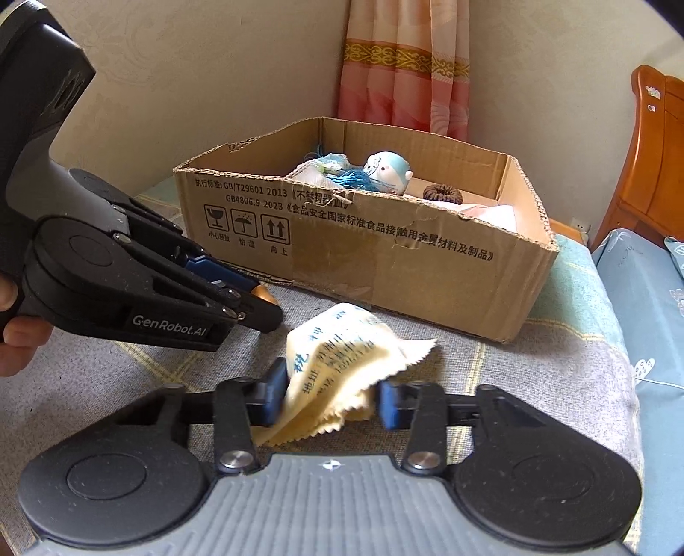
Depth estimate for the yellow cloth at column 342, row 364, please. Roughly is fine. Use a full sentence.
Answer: The yellow cloth at column 342, row 364 has a depth from the camera of 13 cm.
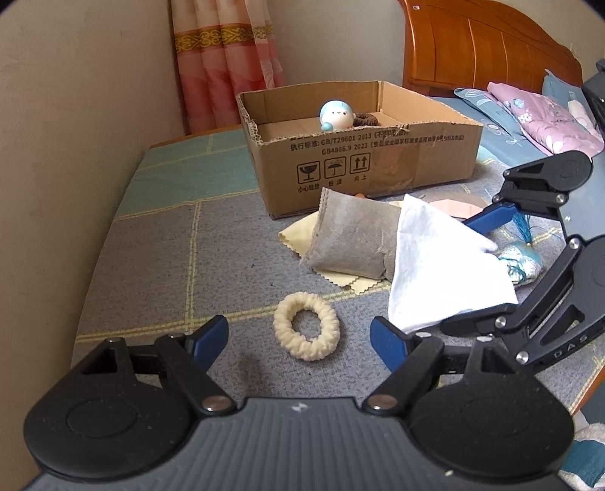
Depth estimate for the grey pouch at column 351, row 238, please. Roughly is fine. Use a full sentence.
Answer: The grey pouch at column 351, row 238 has a depth from the camera of 20 cm.
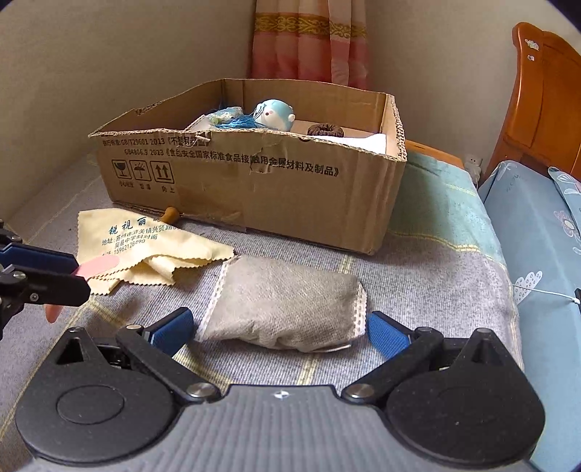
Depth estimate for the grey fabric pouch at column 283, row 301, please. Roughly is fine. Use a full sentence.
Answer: The grey fabric pouch at column 283, row 301 has a depth from the camera of 14 cm.
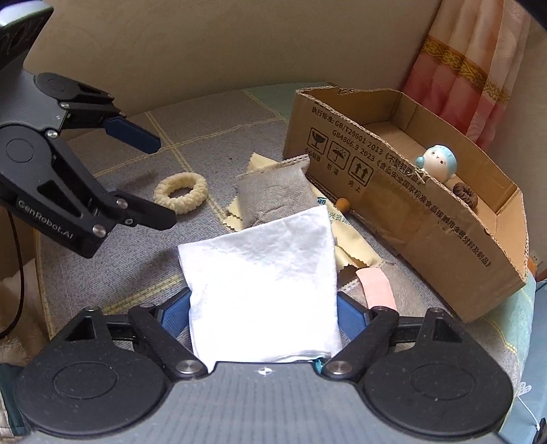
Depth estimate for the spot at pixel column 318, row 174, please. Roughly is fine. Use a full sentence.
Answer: The spot at pixel column 318, row 174 has a depth from the camera of 23 cm.
